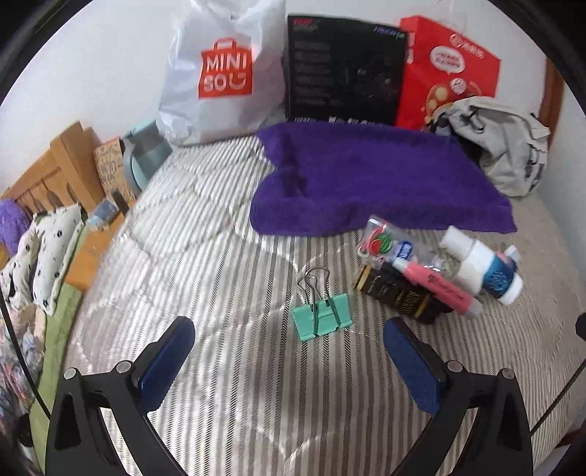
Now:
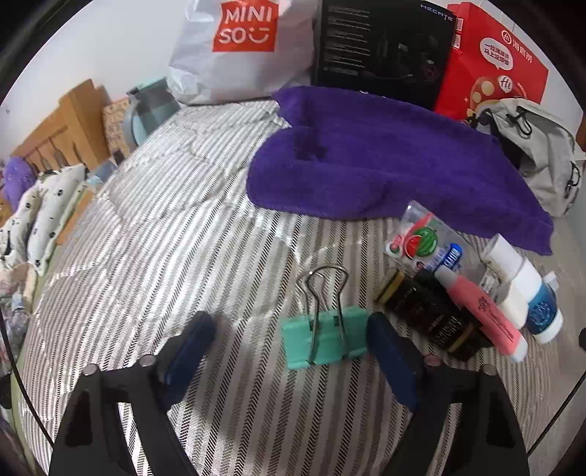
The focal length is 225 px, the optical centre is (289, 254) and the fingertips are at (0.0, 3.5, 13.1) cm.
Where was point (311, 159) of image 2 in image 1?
[296, 195]
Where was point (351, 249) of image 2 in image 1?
[333, 255]
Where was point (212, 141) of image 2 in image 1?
[212, 182]
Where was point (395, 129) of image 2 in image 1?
[361, 150]
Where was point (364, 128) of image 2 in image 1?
[335, 155]
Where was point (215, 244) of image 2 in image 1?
[235, 266]
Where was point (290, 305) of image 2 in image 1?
[295, 300]
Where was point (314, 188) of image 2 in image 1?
[300, 216]
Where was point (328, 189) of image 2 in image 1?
[311, 216]
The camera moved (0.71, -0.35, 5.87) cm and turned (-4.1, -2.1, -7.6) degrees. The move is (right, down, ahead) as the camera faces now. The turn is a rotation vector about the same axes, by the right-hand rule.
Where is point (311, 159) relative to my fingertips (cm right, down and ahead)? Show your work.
In image 1: (296, 195)
Lens distortion: too large to triangulate
Depth ~ 16.3 cm
Right of the camera ~ 1.7 cm
Down from the camera ~ -7.3 cm
Offset = (right, down, depth) - fingertips = (1.7, -7.3, 16.3) - (0.0, 3.5, 13.1) = (1.7, -10.8, 3.2) cm
Between the fingers? no
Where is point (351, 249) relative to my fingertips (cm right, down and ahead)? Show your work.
In image 1: (333, 255)
Lens distortion: small
With the camera's turn undone = (333, 255) rotated by (4.1, 2.1, 7.6) degrees = (342, 245)
Parallax in x = 342 - 351 = -9 px, too small to triangulate
Depth ~ 14.4 cm
Right of the camera = (x - centre x) * depth / focal length = (351 - 289) * 14.4 / 225 = 4.0 cm
Down from the camera = (y - centre y) * depth / focal length = (249 - 254) * 14.4 / 225 = -0.3 cm
Offset = (right, down, depth) - fingertips = (4.0, -0.3, 14.4) - (0.0, 3.5, 13.1) = (4.0, -3.8, 1.3) cm
Between the fingers? no
